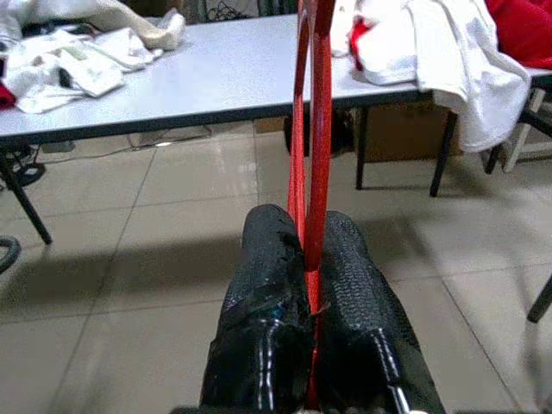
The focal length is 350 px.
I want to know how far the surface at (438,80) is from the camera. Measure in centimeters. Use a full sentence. The surface at (438,80) sits 47.0 centimeters from the camera.
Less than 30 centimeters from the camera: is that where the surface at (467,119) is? no
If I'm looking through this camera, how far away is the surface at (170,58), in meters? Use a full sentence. The camera sees the surface at (170,58) at a depth of 0.771 meters.
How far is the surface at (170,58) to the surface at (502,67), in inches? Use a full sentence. The 3D distance between the surface at (170,58) and the surface at (502,67) comes to 25.0 inches.
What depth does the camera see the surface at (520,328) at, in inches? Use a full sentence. The surface at (520,328) has a depth from the camera of 37.0 inches.
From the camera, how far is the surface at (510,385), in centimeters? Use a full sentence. Relative to the camera, the surface at (510,385) sits at a depth of 83.1 centimeters.
